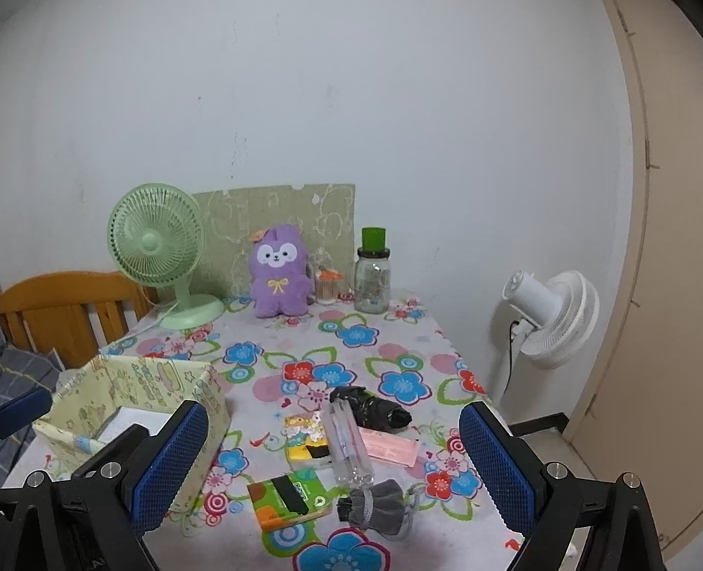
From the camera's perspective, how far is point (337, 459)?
277 mm

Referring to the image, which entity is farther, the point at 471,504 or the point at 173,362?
the point at 173,362

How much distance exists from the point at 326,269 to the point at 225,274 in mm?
277

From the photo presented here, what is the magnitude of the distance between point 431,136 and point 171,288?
81.0 cm

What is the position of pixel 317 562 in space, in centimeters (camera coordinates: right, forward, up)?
(-2.6, 18.7, -24.1)

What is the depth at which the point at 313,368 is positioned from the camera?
1.597 ft

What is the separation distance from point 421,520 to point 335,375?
272mm

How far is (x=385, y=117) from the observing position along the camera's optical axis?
0.689 meters

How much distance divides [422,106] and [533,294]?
0.551 m

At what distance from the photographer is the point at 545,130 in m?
0.722

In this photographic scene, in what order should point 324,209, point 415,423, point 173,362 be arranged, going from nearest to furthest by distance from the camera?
1. point 173,362
2. point 415,423
3. point 324,209

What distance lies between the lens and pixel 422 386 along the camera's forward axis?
0.443m

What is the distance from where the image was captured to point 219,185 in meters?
0.697

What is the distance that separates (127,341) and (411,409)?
601 millimetres

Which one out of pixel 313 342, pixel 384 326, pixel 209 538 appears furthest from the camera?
pixel 384 326

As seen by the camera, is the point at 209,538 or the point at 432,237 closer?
the point at 209,538

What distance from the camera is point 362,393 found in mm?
387

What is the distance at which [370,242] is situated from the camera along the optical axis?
654 mm

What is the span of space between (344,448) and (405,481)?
81 mm

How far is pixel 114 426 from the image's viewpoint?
30.3 centimetres

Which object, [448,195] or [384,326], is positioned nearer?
[384,326]

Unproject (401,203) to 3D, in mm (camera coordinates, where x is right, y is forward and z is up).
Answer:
(129, 766, 212)

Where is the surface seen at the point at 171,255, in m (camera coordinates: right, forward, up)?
(-0.348, 0.527, 0.066)
